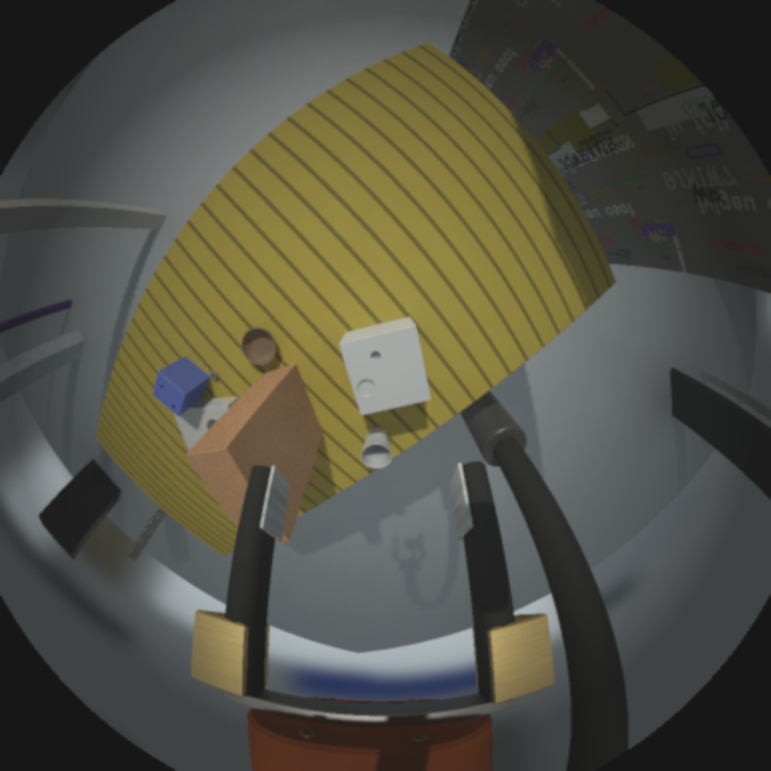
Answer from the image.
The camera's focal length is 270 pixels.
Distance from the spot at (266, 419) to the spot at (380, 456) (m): 0.21
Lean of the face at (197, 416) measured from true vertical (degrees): 90
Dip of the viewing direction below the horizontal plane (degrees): 67
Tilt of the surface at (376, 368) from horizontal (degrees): 0
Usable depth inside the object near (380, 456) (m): 0.05
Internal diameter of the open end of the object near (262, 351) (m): 0.05
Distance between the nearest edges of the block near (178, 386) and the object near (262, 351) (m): 0.10
